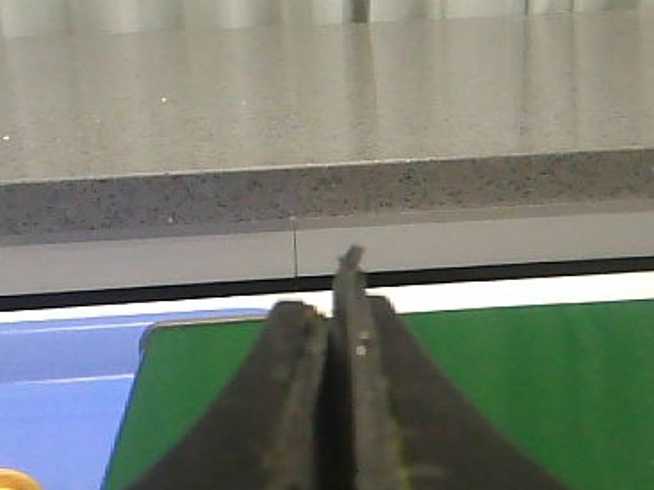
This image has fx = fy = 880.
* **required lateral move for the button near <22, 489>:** left
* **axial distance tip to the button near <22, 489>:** 21.7 centimetres
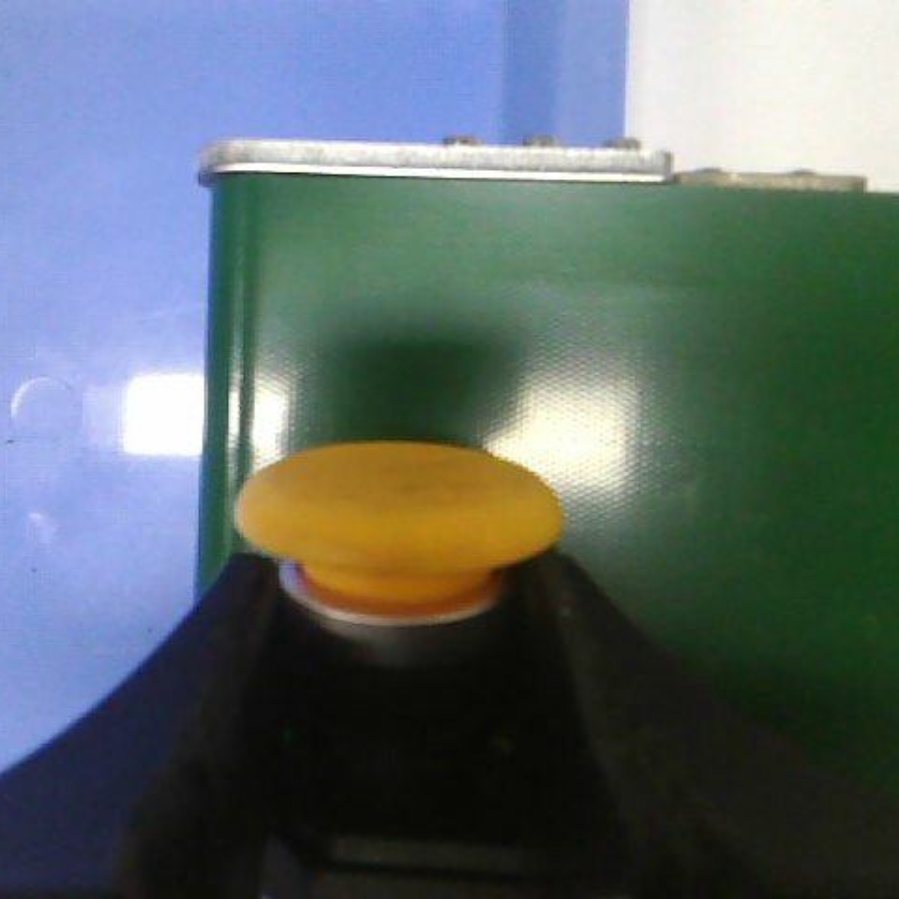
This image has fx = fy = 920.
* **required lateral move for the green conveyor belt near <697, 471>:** right
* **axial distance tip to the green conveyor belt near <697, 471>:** 3.7 centimetres
